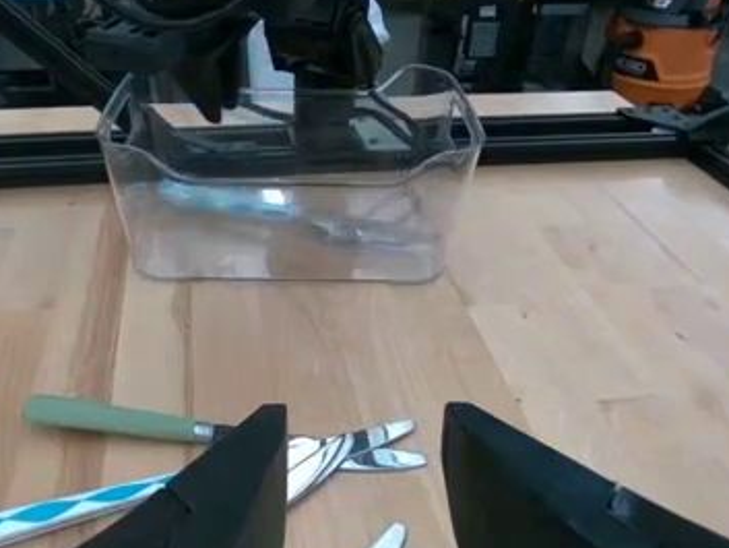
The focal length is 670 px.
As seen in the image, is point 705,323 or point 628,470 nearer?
point 628,470

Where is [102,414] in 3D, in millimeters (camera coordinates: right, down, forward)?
(-141, 75, 344)

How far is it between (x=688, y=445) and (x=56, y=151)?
0.538 metres

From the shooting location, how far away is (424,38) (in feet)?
9.995

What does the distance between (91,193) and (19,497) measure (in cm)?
31.3

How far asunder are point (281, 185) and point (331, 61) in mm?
129

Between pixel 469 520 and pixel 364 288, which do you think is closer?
pixel 469 520

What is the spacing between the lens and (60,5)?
2.143 meters

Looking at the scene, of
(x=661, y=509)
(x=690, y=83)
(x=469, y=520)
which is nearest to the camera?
(x=661, y=509)

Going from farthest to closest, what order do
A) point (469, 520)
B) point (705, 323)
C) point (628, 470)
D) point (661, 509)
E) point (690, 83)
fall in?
1. point (690, 83)
2. point (705, 323)
3. point (628, 470)
4. point (469, 520)
5. point (661, 509)

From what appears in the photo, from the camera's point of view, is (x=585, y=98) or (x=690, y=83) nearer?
(x=585, y=98)

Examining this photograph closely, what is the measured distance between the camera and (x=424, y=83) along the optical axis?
0.544m

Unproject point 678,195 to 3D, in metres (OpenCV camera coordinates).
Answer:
(0.274, -0.068, 0.622)

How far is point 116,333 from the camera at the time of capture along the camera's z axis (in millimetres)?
411

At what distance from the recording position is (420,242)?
474 millimetres

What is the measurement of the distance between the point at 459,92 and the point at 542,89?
259.1cm

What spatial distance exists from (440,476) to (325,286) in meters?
0.173

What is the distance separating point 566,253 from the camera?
1.738ft

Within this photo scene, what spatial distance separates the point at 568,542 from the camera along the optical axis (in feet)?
0.218

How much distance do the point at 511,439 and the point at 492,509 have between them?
0.010 m

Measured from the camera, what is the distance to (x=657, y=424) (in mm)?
388

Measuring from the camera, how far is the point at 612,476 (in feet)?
1.162

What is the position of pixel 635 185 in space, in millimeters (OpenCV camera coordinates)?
(240, -79, 632)
